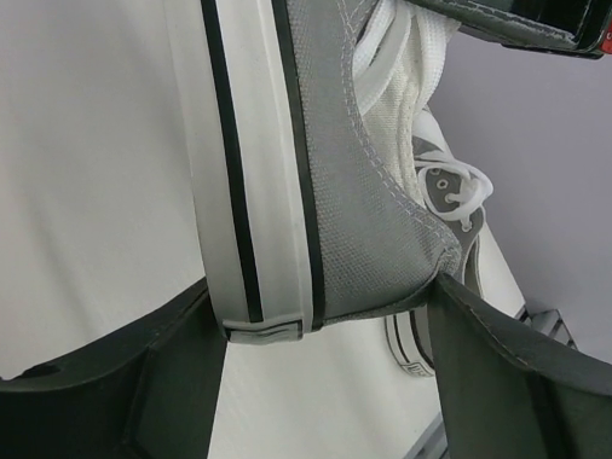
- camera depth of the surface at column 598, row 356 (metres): 0.578
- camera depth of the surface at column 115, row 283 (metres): 0.246
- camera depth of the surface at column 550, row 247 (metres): 0.575
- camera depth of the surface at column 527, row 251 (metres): 0.593
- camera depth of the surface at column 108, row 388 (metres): 0.070
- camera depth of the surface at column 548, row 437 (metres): 0.063
